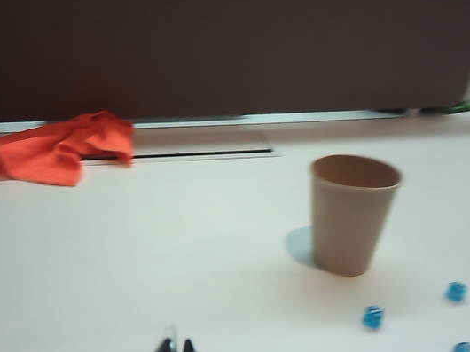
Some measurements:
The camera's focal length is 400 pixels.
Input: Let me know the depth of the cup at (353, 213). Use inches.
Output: 12.7 in
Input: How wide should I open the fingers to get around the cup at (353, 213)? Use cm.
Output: 6.3 cm
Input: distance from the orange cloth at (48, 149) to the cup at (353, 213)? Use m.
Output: 0.440 m
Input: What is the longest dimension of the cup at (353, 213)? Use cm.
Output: 10.9 cm
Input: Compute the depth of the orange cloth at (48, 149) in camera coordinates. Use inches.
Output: 22.8 in
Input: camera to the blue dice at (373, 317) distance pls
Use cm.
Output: 30.4 cm
